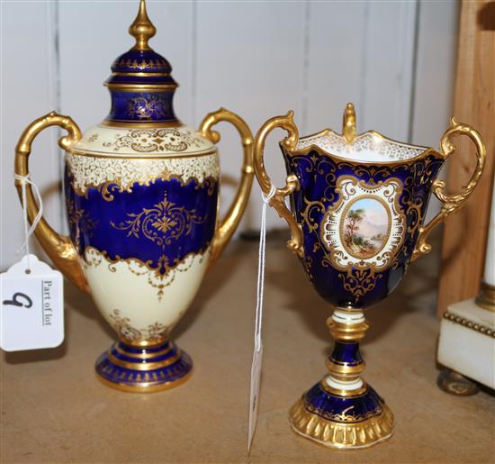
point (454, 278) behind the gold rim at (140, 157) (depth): 14.7 cm
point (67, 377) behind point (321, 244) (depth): 8.5 cm
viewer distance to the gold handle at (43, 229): 57.1 cm
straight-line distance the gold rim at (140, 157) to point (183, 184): 2.5 cm
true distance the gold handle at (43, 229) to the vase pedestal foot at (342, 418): 17.4 cm
